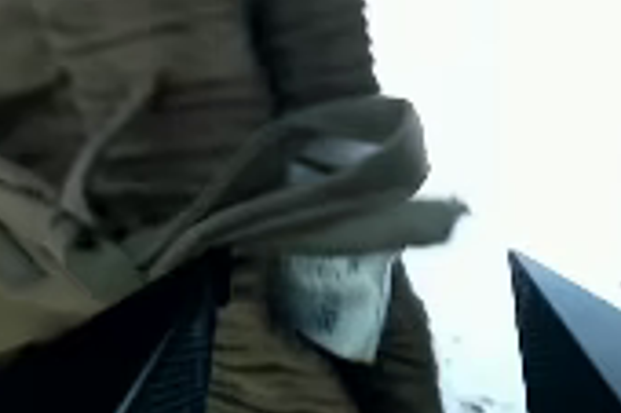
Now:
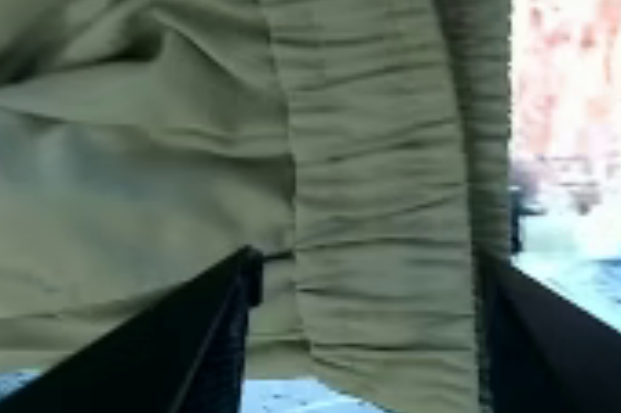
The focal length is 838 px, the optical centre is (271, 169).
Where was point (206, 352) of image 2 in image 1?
on the gripper
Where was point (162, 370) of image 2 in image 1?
on the gripper
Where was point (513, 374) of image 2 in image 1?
on the gripper
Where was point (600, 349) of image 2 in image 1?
on the gripper
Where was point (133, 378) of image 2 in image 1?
on the gripper
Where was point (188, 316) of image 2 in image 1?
on the gripper
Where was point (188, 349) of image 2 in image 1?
on the gripper
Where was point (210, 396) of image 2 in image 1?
on the gripper
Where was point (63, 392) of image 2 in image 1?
on the gripper
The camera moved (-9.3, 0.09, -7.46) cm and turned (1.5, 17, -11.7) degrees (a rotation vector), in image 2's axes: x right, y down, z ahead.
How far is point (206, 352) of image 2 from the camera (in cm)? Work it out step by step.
Match in image 1: it moves with the camera, so can't triangulate
Estimated depth ≈ 13.0 cm
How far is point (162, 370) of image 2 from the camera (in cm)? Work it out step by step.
Match in image 1: it moves with the camera, so can't triangulate
Estimated depth ≈ 11.4 cm
